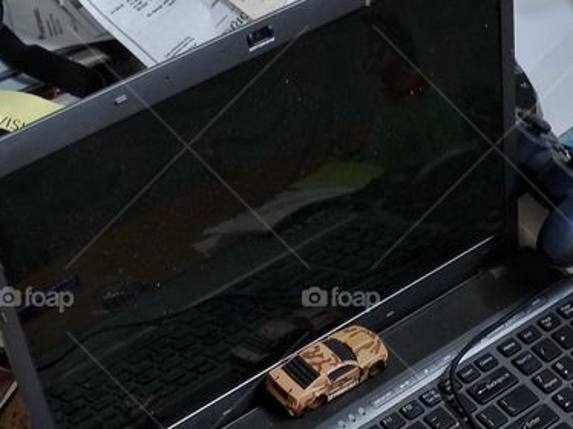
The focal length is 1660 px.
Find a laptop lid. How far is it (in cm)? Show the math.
Location: (245, 206)
Endpoints: (16, 371), (507, 17)
Size in pixels = √((507 − 16)² + (371 − 17)²) = 605 px
Physical size ≈ 33.2 cm
Depth = focal length × physical size / size in pixels = 1660 × 33.2 / 605 = 91.1 cm
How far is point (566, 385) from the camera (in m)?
0.975
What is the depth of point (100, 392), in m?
0.895
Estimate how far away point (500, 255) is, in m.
1.040
